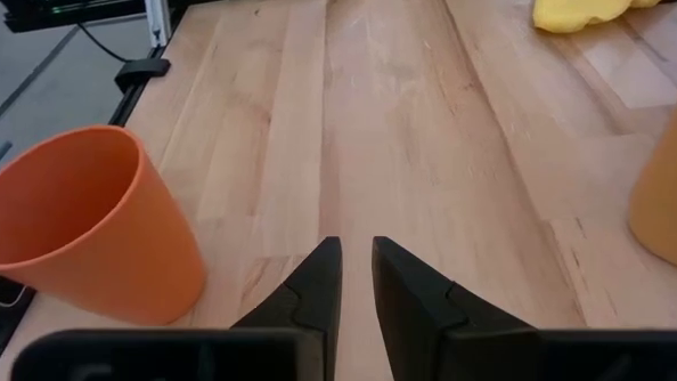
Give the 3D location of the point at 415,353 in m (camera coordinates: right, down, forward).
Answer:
(0.015, 0.032, 0.073)

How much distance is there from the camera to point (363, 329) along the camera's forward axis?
20.2 cm

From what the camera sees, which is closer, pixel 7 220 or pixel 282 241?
pixel 7 220

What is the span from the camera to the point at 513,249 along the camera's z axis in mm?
222

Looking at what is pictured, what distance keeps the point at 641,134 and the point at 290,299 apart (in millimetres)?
302

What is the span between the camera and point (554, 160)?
0.259 metres

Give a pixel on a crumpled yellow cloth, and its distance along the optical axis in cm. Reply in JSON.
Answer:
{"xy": [597, 2], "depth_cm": 34.5}

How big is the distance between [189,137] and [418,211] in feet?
0.685

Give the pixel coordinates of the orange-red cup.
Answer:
(84, 226)

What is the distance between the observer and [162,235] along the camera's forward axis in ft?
0.567

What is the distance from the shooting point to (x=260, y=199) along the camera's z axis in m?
0.268

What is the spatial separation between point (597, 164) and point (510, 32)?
17.4cm

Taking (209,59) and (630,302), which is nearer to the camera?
(630,302)

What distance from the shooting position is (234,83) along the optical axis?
368 mm

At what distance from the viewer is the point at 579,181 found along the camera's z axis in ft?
0.806

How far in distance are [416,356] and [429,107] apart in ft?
0.860

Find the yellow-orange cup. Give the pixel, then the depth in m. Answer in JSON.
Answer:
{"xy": [666, 202], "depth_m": 0.183}

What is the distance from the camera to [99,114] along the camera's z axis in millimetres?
1750

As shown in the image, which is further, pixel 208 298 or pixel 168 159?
pixel 168 159

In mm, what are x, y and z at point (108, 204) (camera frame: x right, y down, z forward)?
(-129, 8, 202)
